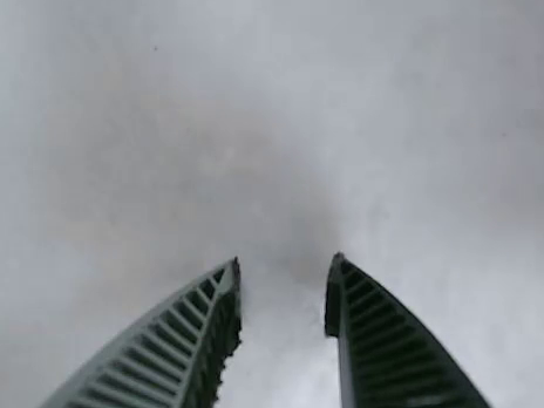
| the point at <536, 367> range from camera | 13.2 cm |
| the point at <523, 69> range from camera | 12.7 cm |
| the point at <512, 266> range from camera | 13.1 cm |
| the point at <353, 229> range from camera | 13.4 cm |
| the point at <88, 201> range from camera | 14.1 cm |
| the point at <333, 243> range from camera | 13.5 cm |
